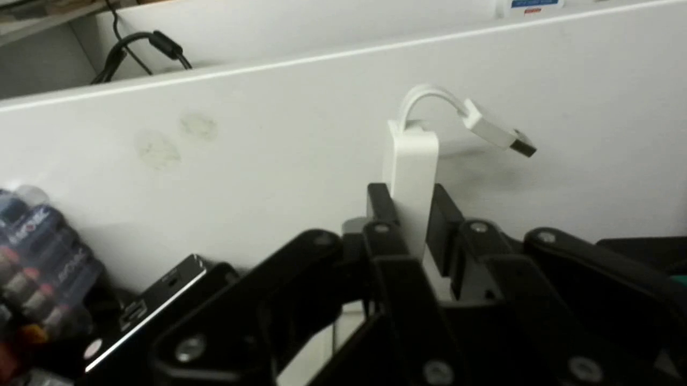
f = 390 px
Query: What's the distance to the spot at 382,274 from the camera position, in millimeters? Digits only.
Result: 96
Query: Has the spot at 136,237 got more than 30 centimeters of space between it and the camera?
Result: no
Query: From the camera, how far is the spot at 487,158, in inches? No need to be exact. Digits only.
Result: 8
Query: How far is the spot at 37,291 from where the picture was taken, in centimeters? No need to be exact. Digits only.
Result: 20
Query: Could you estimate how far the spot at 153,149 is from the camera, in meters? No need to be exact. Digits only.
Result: 0.21
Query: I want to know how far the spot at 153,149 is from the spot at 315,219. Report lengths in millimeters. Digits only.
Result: 93
